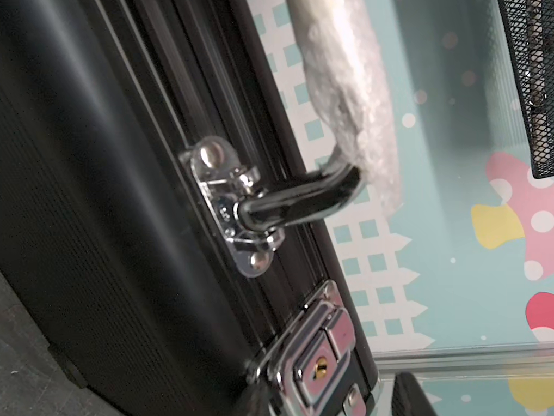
1. How far left or right, up or down, and forward or back must the fingertips move to reach the black case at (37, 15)?
5.9 centimetres to the left, 8.7 centimetres up, 1.9 centimetres forward
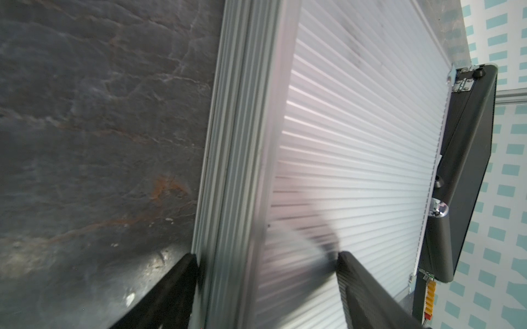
2. How far left or right, up or down, and forward or back must the fingertips move to reach the metal latch at (464, 85)?
32.5 centimetres to the right, 5.3 centimetres up, 25.9 centimetres forward
